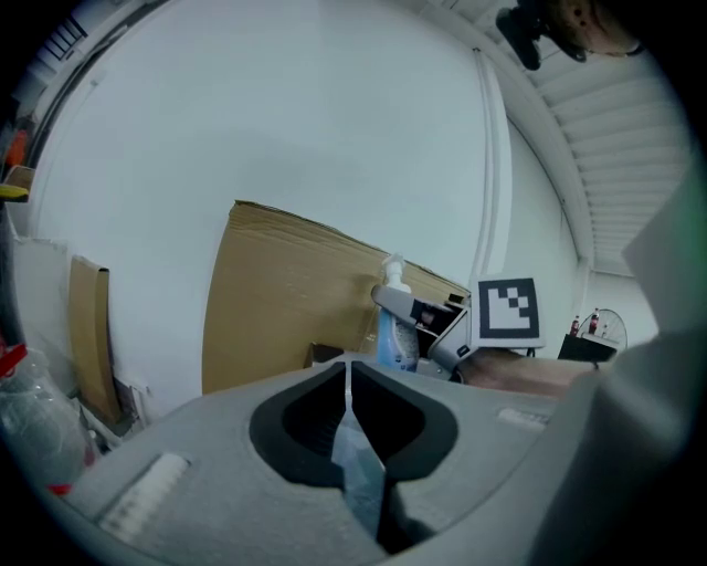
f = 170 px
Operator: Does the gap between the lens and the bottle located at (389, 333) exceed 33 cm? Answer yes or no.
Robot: No.
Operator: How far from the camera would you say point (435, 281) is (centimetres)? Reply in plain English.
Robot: The depth is 34 cm.
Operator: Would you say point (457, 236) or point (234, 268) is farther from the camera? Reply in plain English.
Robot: My answer is point (457, 236).
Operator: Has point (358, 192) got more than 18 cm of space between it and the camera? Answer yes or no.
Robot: Yes.
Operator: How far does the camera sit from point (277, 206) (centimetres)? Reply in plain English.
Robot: I'd estimate 27 cm.
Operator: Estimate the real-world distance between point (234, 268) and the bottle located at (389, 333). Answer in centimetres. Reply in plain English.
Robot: The distance is about 26 cm.
